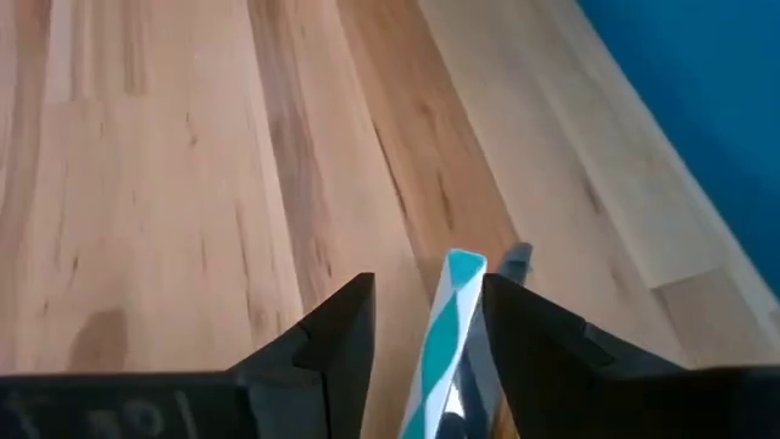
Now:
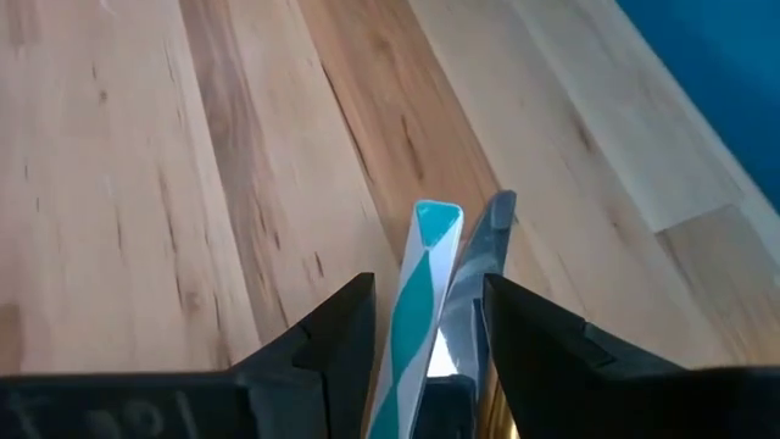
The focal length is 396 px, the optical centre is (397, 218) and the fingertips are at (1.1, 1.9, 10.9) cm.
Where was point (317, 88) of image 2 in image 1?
[368, 144]
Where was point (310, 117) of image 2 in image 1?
[362, 169]
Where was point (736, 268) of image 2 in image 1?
[722, 326]
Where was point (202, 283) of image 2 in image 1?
[267, 301]
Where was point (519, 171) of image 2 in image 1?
[537, 226]
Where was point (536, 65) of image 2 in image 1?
[555, 132]
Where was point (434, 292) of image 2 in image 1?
[459, 328]
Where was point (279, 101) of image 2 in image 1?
[336, 154]
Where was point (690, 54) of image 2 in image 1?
[688, 129]
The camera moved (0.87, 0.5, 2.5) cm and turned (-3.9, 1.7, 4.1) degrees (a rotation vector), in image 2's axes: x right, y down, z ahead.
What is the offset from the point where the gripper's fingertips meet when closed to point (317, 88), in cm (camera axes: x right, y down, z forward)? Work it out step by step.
In image 1: (368, 144)
Lens distortion: small
Without the rotation = (368, 144) rotated by (3.9, -1.7, -4.1) degrees = (349, 118)
Parallax in x = 349 - 317 = 32 px
Pixels from centre = 349 - 397 = -48 px
Depth = (focal length × move right - pixels from centre × move ahead) / parallax = (396 × 0.87 - (-48) × 2.5) / 32 = (344.52 - (-120)) / 32 = 464.52 / 32 = 14.5 cm
Right of the camera = (x - centre x) × depth / focal length = (317 - 397) × 14.5 / 396 = -2.9 cm
Down from the camera = (y - centre y) × depth / focal length = (88 - 218) × 14.5 / 396 = -4.8 cm
Offset = (right, down, depth) - fingertips = (-2.9, -4.8, 14.5) - (1.1, 1.9, 10.9) = (-4.0, -6.7, 3.6) cm
Would the fingertips close on that exact spot? no
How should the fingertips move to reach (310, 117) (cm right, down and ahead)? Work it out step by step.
In image 1: (362, 169)
Lens distortion: small
Without the rotation = (362, 169) rotated by (3.9, -1.7, -4.1) degrees = (345, 144)
Parallax in x = 345 - 310 = 35 px
Pixels from centre = 345 - 397 = -52 px
Depth = (focal length × move right - pixels from centre × move ahead) / parallax = (396 × 0.87 - (-52) × 2.5) / 35 = (344.52 - (-130)) / 35 = 474.52 / 35 = 13.6 cm
Right of the camera = (x - centre x) × depth / focal length = (310 - 397) × 13.6 / 396 = -3.0 cm
Down from the camera = (y - centre y) × depth / focal length = (117 - 218) × 13.6 / 396 = -3.5 cm
Offset = (right, down, depth) - fingertips = (-3.0, -3.5, 13.6) - (1.1, 1.9, 10.9) = (-4.1, -5.4, 2.7) cm
Would the fingertips close on that exact spot? no
